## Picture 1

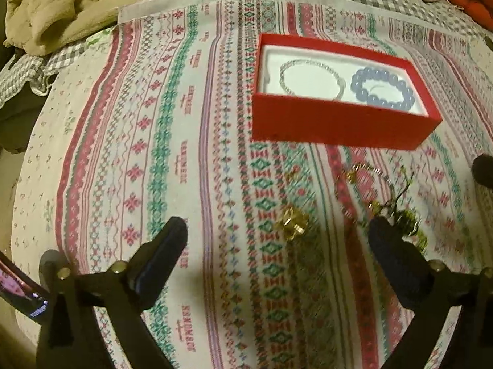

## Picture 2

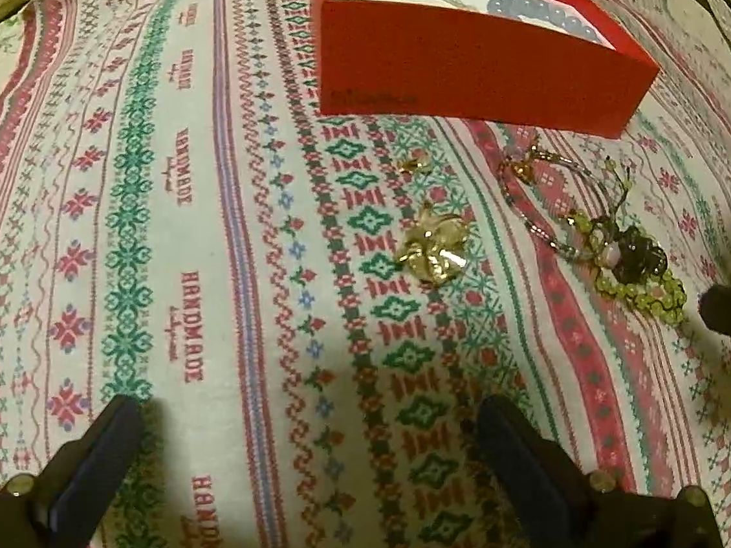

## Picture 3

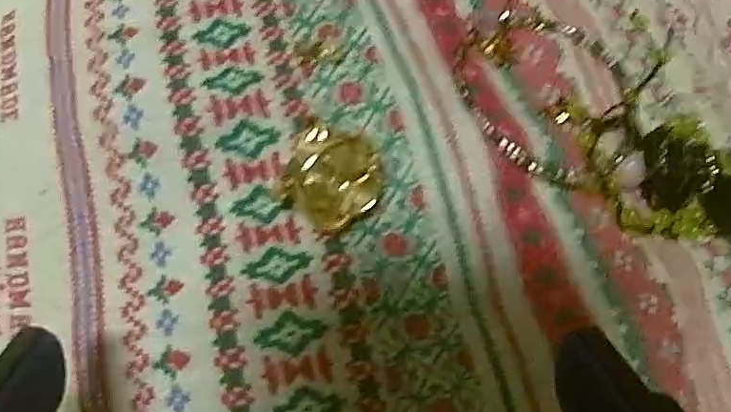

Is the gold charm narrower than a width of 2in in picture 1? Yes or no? yes
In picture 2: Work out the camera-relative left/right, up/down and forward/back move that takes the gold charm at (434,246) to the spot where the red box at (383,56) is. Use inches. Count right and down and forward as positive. -0.6, -3.1, 0.1
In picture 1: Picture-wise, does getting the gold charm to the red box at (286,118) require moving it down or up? up
